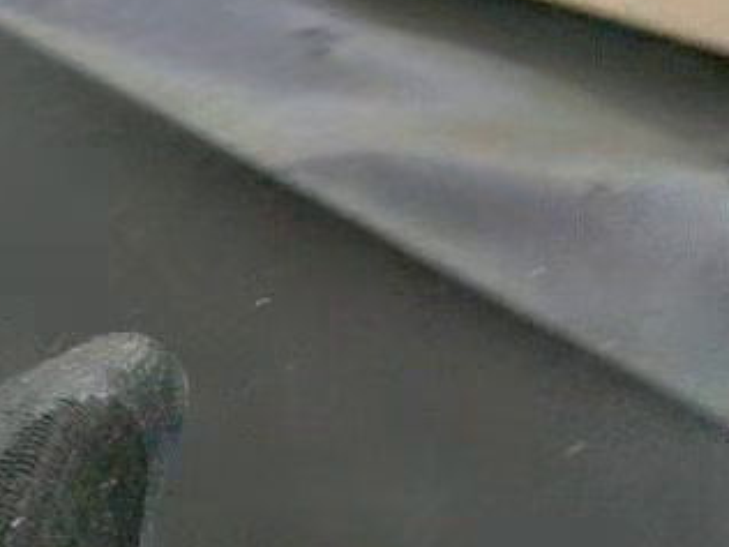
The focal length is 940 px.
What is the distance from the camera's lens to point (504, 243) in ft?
0.617

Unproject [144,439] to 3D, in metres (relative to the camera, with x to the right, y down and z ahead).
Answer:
(-0.021, 0.016, 0.090)

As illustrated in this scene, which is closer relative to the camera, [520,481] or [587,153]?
[520,481]

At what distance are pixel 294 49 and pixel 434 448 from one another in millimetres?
152

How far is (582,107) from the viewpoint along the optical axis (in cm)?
22.2

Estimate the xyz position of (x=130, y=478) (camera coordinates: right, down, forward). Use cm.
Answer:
(-2.1, 1.8, 8.5)

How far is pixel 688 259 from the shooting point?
180 millimetres

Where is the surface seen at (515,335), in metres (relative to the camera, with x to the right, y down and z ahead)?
(0.028, 0.012, 0.171)

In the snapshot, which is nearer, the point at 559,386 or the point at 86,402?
the point at 86,402

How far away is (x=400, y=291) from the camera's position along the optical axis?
18.2 cm

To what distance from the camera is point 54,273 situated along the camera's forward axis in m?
0.201

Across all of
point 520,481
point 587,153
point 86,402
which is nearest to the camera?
point 86,402

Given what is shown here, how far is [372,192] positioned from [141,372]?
117 millimetres

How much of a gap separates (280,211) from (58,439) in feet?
0.428

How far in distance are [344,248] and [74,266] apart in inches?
2.31

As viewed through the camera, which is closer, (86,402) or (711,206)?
(86,402)

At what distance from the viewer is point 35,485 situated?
0.071 meters

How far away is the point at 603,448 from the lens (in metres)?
0.151

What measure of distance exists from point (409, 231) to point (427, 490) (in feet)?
0.206

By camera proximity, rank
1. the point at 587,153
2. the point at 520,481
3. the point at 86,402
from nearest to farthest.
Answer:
the point at 86,402
the point at 520,481
the point at 587,153

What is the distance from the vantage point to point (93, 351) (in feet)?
0.305

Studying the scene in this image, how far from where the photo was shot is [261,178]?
212 millimetres

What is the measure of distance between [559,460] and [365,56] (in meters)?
0.154
